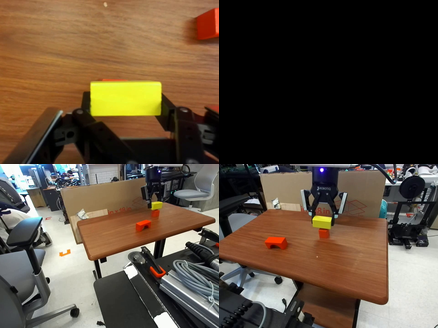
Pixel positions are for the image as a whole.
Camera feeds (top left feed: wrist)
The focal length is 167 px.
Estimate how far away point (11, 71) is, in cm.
20.2
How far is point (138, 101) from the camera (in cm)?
14.2
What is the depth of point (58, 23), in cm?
20.4
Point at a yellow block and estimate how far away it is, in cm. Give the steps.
Location: (125, 99)
Edges: (90, 98), (161, 98)
Size in the image = 161 - 90 = 71 px
Actual size ≈ 6.1 cm
Depth = focal length * actual size / size in the image = 167 * 6.1 / 71 = 14.3 cm
